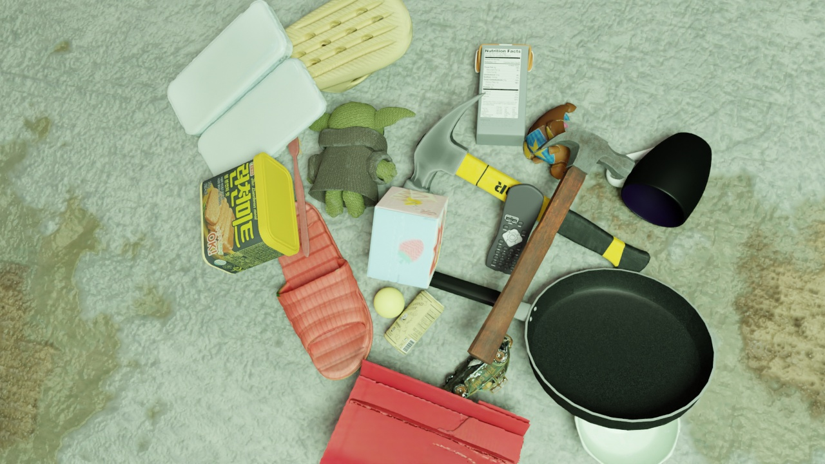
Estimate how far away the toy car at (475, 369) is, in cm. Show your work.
Edges: (442, 386), (511, 347)
Physical span ≈ 9.9 cm
Span in pixels = √((511 - 442)² + (386 - 347)²) = 79 px
Focal length ≈ 590 px
Depth = focal length × physical span / span in pixels = 590 × 9.9 / 79 = 73.9 cm
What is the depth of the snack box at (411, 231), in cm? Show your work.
Edges: (414, 189), (395, 283)
Physical span ≈ 11.8 cm
Span in pixels = √((414 - 395)² + (283 - 189)²) = 96 px
Depth = focal length × physical span / span in pixels = 590 × 11.8 / 96 = 72.5 cm
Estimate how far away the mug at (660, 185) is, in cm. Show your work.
Edges: (704, 140), (638, 216)
Physical span ≈ 12.5 cm
Span in pixels = √((704 - 638)² + (216 - 140)²) = 101 px
Depth = focal length × physical span / span in pixels = 590 × 12.5 / 101 = 73.0 cm
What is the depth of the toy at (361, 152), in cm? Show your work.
Edges: (356, 101), (356, 217)
Physical span ≈ 15.2 cm
Span in pixels = 217 - 101 = 116 px
Depth = focal length × physical span / span in pixels = 590 × 15.2 / 116 = 77.3 cm
